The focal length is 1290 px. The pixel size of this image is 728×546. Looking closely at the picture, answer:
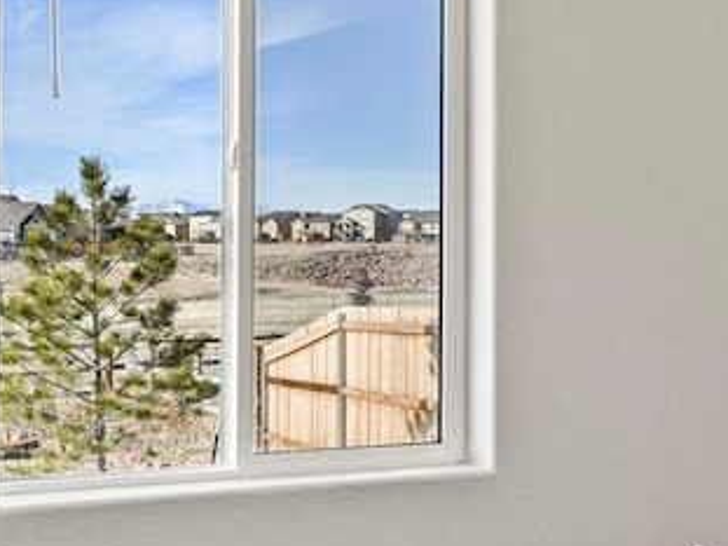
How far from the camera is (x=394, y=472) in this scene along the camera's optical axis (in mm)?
2922

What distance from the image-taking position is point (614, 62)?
314 centimetres

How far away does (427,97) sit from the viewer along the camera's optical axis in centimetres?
305

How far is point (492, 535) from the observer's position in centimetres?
297

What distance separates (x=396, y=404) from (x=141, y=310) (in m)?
0.65

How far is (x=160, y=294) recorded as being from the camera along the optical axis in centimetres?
275

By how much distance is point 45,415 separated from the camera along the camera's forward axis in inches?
103

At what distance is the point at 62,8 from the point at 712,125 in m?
1.65

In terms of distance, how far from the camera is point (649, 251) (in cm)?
319

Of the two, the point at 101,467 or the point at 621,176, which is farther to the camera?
the point at 621,176

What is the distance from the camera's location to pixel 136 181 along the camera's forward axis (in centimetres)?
272

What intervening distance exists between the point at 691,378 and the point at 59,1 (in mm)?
1778

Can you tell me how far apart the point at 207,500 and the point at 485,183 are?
0.97 m

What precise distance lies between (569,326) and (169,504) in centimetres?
106

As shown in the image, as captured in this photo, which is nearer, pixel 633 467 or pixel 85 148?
pixel 85 148

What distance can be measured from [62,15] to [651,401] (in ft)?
5.50

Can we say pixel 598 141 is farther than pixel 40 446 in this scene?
Yes

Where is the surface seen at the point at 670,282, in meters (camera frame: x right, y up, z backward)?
(0.76, -0.02, -3.23)

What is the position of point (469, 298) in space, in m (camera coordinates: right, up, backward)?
(0.25, -0.06, -3.05)

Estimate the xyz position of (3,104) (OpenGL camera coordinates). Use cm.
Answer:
(-74, 34, -259)

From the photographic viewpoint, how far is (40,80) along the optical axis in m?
2.62
